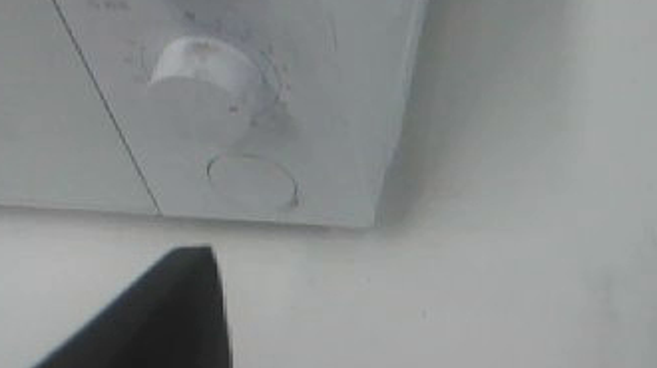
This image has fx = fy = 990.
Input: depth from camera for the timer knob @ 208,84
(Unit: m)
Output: 0.33 meters
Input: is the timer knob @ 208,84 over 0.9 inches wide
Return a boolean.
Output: true
